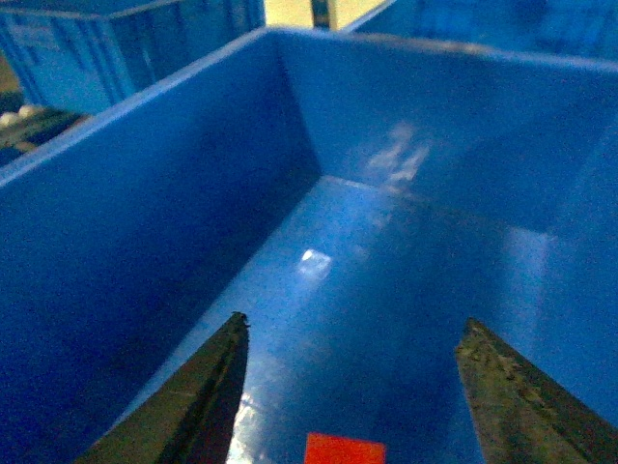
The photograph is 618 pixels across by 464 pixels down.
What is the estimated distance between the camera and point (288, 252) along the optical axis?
403 mm

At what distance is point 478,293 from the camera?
357 millimetres

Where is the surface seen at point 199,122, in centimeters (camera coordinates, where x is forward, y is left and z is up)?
(34.0, 10.4, 10.5)

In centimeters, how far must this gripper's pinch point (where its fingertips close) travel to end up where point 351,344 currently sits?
23.7

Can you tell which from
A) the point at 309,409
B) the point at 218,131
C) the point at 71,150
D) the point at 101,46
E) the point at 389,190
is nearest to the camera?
the point at 71,150

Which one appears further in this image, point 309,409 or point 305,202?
point 305,202

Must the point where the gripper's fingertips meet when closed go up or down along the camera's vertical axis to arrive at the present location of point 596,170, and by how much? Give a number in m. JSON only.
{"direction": "up", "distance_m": 0.080}

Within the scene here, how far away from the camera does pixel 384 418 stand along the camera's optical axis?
0.283 meters

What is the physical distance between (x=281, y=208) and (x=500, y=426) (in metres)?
0.388

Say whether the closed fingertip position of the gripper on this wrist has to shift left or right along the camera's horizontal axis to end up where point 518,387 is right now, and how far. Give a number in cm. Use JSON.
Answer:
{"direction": "right", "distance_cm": 3.0}

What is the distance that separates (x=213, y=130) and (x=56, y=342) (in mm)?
215

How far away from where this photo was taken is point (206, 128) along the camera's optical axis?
34.9cm

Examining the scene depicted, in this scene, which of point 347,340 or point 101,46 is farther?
point 101,46

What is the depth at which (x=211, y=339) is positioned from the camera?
0.088 metres

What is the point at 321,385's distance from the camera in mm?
304

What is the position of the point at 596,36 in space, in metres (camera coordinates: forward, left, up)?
(0.598, -0.433, 0.319)

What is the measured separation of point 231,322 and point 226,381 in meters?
0.016

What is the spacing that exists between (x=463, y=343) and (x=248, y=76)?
358mm

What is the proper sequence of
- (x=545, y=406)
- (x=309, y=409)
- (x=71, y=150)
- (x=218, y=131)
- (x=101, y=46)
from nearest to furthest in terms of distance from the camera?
(x=545, y=406)
(x=71, y=150)
(x=309, y=409)
(x=218, y=131)
(x=101, y=46)

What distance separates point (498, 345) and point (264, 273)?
31.4cm

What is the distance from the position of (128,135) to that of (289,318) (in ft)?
0.645

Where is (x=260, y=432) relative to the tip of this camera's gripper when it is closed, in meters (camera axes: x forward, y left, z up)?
(0.179, 0.051, -0.117)

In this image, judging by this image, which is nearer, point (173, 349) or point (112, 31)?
point (173, 349)

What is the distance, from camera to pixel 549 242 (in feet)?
1.254

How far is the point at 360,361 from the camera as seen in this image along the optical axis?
31.7 centimetres

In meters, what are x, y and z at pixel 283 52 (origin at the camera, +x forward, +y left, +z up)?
(0.403, 0.036, 0.198)

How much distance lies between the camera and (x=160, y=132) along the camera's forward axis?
305mm
